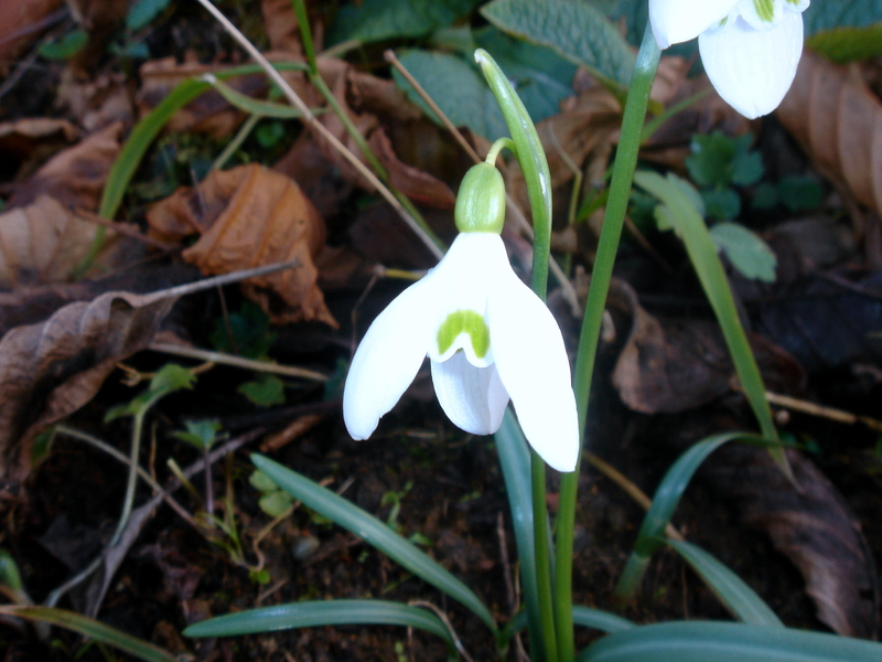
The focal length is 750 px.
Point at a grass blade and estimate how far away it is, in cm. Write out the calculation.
Location: (716, 294)
Edge pixels: (656, 172), (793, 479)
Apparent span = √((793 - 656)² + (479 - 172)²) = 336 px
Actual span ≈ 4.3 cm
Depth = focal length × actual span / apparent span = 750 × 4.3 / 336 = 9.6 cm
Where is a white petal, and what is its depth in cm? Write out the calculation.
Location: (534, 370)
Edge pixels: (505, 275), (567, 469)
Apparent span = √((567 - 505)² + (469 - 275)²) = 204 px
Actual span ≈ 1.6 cm
Depth = focal length × actual span / apparent span = 750 × 1.6 / 204 = 5.9 cm
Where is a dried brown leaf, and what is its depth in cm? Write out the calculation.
Location: (250, 235)
Edge pixels: (180, 189), (334, 321)
Apparent span = √((334 - 180)² + (321 - 189)²) = 203 px
Actual span ≈ 3.0 cm
Depth = focal length × actual span / apparent span = 750 × 3.0 / 203 = 11.1 cm
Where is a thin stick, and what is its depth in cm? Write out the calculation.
Location: (235, 362)
Edge pixels: (149, 346), (327, 377)
Apparent span = √((327 - 149)² + (377 - 346)²) = 181 px
Actual span ≈ 2.5 cm
Depth = focal length × actual span / apparent span = 750 × 2.5 / 181 = 10.4 cm
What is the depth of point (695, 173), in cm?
12.1
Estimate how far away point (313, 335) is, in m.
0.115
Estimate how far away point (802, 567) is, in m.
0.099
